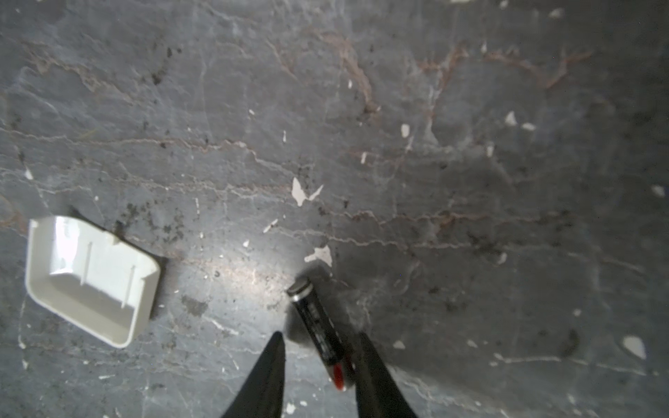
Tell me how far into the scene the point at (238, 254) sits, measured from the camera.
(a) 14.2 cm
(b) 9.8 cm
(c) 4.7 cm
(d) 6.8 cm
(b)

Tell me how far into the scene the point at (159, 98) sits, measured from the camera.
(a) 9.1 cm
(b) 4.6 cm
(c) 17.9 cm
(a)

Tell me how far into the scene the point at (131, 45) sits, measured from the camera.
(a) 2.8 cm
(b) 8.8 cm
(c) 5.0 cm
(b)

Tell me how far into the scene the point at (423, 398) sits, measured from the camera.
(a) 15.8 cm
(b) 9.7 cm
(b)

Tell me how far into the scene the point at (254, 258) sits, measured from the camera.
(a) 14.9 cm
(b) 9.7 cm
(b)

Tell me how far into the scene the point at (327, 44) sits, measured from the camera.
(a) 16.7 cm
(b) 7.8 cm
(b)

